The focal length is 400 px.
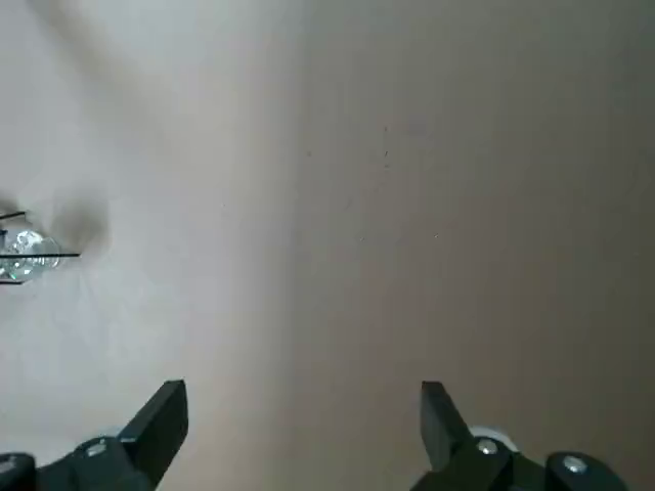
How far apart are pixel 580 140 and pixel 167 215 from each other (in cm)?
65.2

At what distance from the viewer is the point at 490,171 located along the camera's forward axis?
0.608 meters

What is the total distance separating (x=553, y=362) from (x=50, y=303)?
816 mm

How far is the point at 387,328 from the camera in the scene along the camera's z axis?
0.628 meters

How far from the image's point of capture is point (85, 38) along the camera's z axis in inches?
24.22

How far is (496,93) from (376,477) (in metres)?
0.638

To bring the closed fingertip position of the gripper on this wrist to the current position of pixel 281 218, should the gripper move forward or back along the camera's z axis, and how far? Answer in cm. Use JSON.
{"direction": "forward", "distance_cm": 46.7}

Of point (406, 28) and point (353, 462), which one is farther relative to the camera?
point (353, 462)

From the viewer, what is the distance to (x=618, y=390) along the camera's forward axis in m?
0.622

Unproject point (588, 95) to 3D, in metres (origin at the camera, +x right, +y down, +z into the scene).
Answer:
(0.394, -0.230, 0.596)

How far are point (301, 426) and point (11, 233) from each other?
565mm

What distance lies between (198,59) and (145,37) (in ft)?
0.293

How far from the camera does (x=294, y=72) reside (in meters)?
0.608

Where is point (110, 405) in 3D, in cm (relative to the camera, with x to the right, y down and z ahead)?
(-36.3, 26.3, 65.1)

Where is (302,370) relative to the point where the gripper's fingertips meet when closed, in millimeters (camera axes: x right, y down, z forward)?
(-34, 144, 481)

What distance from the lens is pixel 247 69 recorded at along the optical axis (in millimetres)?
610

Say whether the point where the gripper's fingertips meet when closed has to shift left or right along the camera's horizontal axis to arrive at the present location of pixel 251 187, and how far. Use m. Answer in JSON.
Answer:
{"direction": "left", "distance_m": 0.113}

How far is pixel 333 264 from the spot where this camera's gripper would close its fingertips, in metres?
0.470

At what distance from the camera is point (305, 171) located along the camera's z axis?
2.024 ft

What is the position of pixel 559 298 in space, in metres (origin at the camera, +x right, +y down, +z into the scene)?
(0.361, 0.080, 0.616)

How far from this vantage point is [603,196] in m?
0.605

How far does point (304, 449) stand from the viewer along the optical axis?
25.37 inches

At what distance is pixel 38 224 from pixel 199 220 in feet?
0.869

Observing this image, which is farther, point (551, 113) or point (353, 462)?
point (353, 462)
